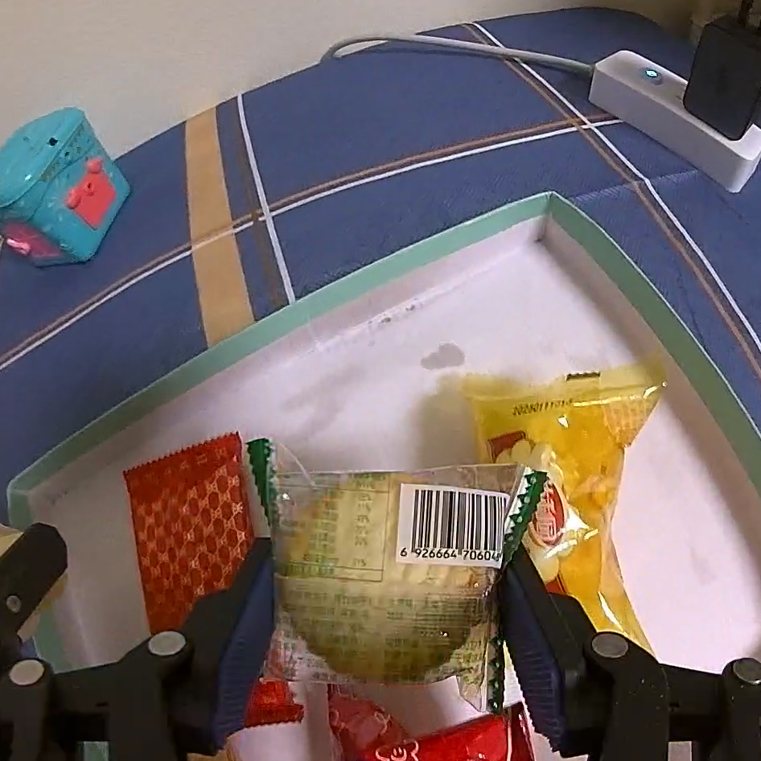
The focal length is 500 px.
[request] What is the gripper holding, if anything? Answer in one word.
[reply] Packet
[request] Give the depth of the orange-red flat packet at (189, 528) relative to the camera. Use centimeters. Roughly is fine.
[reply] 19
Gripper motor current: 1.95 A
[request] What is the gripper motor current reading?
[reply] The gripper motor current is 1.95 A.
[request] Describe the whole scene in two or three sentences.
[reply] A gripper holds a clear packet with green ends and a barcode over a white tray with a pale green rim. Red and yellow packets lie in the tray, which sits on a blue tablecloth with white, brown and tan stripes. A small teal box and a white power strip with a black plug are near the back of the table.
[request] What is the direct line distance between the yellow bag at (567, 480) and the power strip at (680, 118), in centimeters? Roughly is fine.
[reply] 24
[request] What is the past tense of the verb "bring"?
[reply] The past tense of "bring" is "brought".
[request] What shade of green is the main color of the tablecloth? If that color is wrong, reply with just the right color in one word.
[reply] Blue
[request] Depth to the power strip at (680, 118), please. Use centimeters. Roughly is fine.
[reply] 21
